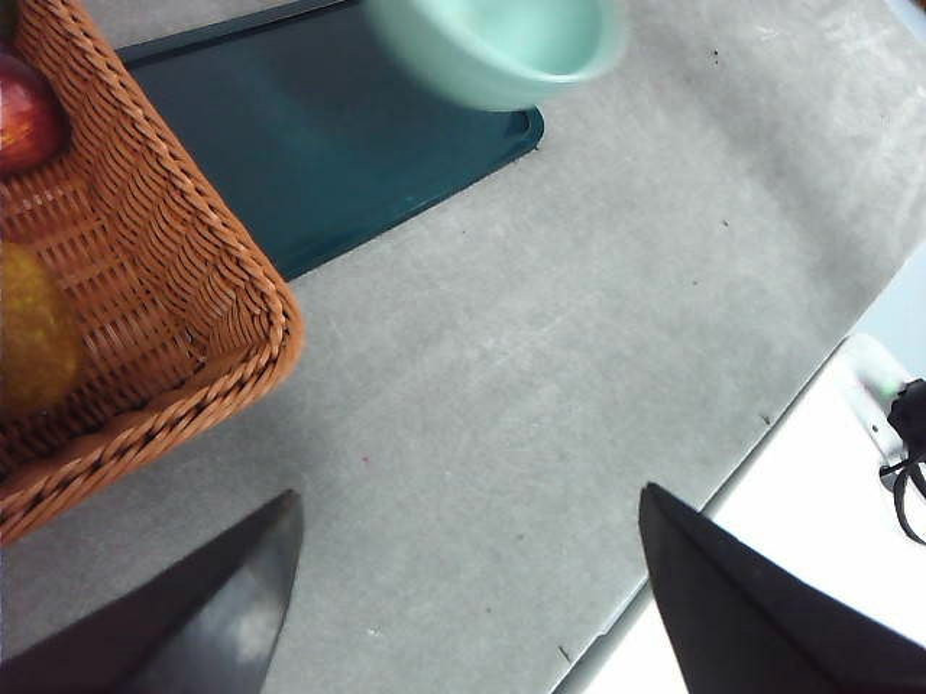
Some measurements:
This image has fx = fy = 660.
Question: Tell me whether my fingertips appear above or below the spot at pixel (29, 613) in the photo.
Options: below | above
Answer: above

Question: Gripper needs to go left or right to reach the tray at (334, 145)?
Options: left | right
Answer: left

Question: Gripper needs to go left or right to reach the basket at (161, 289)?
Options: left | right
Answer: left

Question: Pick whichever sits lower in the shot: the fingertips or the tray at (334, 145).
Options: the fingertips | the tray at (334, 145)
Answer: the fingertips

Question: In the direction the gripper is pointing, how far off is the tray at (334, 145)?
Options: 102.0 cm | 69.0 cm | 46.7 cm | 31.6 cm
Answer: 31.6 cm

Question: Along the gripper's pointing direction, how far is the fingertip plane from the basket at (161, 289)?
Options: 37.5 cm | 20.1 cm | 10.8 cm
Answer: 20.1 cm

